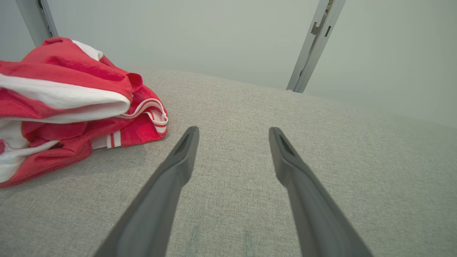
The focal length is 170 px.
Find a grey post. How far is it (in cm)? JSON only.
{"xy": [314, 46], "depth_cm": 60.4}
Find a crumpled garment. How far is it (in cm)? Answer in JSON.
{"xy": [71, 106], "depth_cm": 13.9}
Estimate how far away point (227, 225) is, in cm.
17.0
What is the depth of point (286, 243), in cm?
16.5
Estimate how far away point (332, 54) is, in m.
0.611
